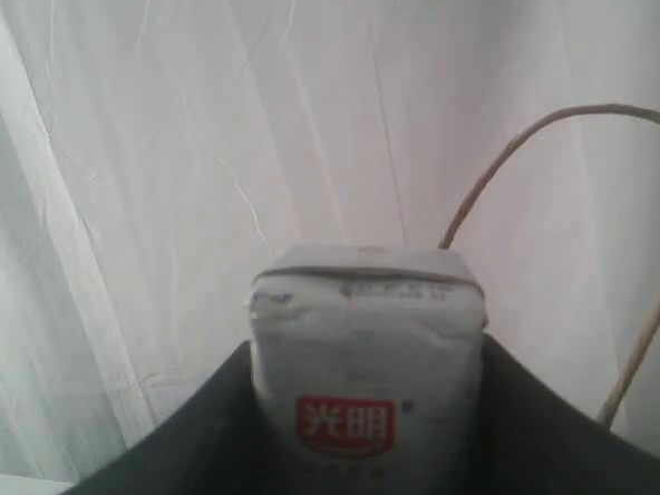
* **Up or down in image to aim the gripper at the small white-blue packet near 366,346:** up
* **estimated depth of the small white-blue packet near 366,346:** 3.5 in
